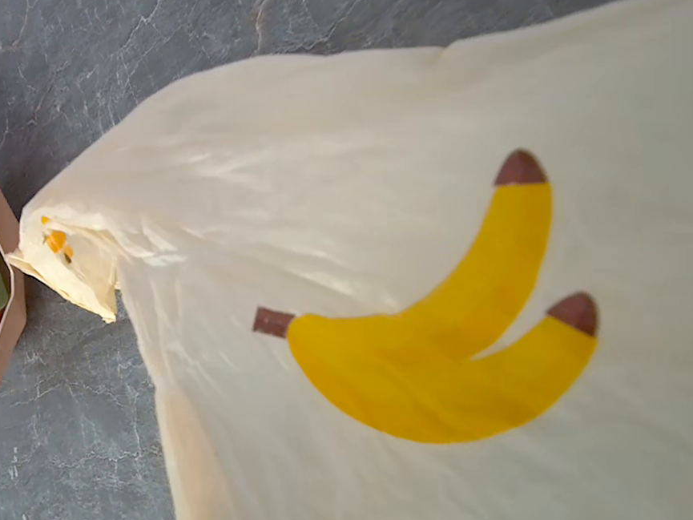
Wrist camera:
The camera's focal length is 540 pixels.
I need to know: is the spot at (159,13) over 10 inches from the camera? Return a boolean.
True
Please report the distance between the lens and the spot at (28,56). Tell me briefly.
Roughly 15.9 inches from the viewpoint.
At what distance from the camera does the spot at (90,509) appear? Tell me briefly.
It's 15.2 inches away.
What depth would a depth sensor at the camera report for the spot at (10,94)? Tell me briefly.
I'd say 16.5 inches.
Does the spot at (317,31) sit beyond the 20 inches mark from the camera? Return a boolean.
False
For this image, determine the depth of the spot at (222,53). Tell me briefly.
Somewhere near 12.3 inches.
Could you estimate how far the spot at (284,40) is from the camera? Tell me briefly.
That's 11.5 inches.
Measure the straight-line distance from the spot at (222,53) to the spot at (90,509). Tell me briefly.
About 13.2 inches.
